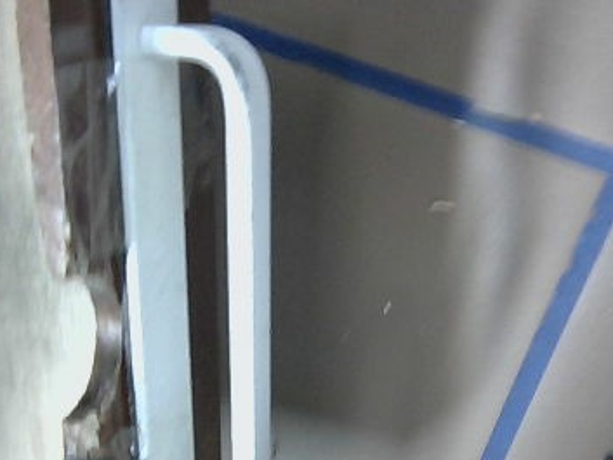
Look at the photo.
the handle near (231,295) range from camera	22 cm.
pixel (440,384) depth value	37 cm.
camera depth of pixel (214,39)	20 cm.
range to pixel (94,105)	19 cm.
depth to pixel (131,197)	20 cm.
